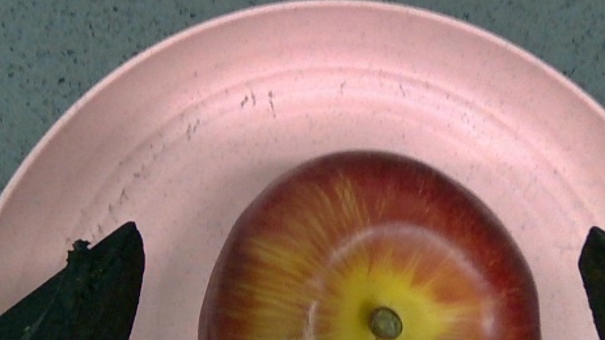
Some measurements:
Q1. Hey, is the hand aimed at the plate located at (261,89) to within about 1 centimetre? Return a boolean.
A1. False

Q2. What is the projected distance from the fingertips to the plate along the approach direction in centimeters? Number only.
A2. 9

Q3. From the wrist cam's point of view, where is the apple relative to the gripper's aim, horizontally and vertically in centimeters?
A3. right by 0; down by 1

